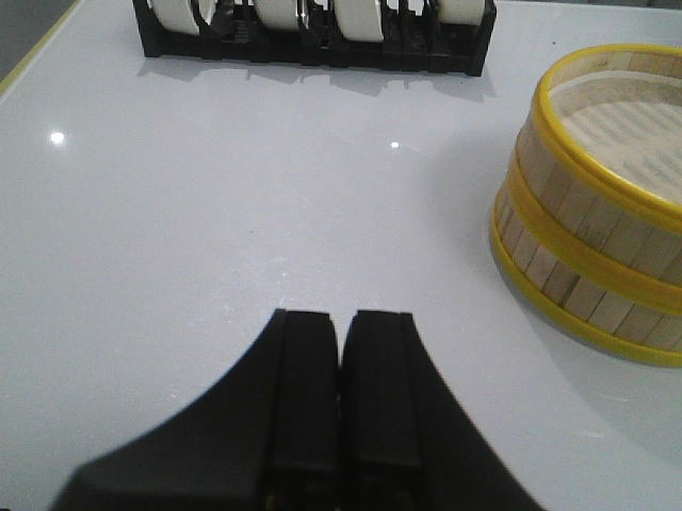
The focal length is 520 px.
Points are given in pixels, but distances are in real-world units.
Prompt: Work out how far the spot at (339,468) is from the spot at (652,61).
Response: Around 415 mm.

Prompt: Which is closest to the camera between the spot at (312,256) and the spot at (339,468)?
Response: The spot at (339,468).

Prompt: Depth check: which is nearer the camera, the spot at (652,61) or the spot at (160,25)?
Response: The spot at (652,61).

